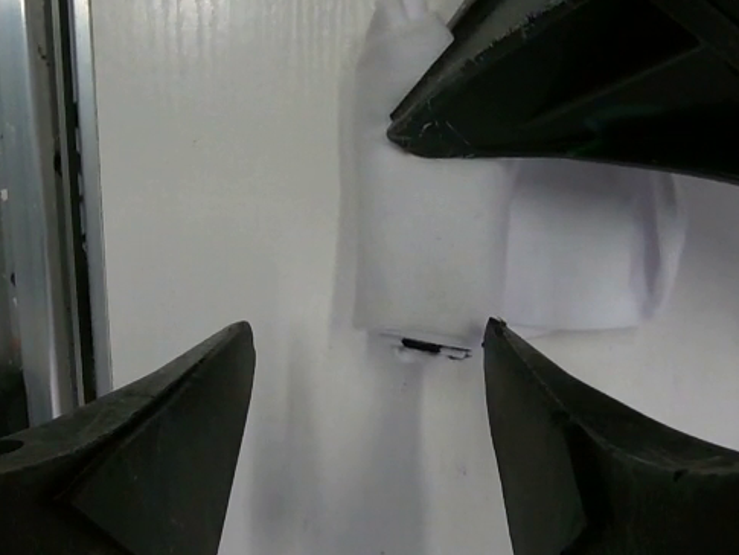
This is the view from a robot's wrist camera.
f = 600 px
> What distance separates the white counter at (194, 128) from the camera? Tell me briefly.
Estimated at 18.3 centimeters.
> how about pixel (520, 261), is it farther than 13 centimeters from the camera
Yes.
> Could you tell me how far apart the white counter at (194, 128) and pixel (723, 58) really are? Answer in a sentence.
The distance is about 14.2 centimeters.
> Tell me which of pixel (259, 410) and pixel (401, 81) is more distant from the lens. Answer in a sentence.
Pixel (259, 410) is farther.
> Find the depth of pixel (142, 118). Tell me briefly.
Roughly 18.2 centimeters.
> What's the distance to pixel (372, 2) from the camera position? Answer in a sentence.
That's 17.9 centimeters.
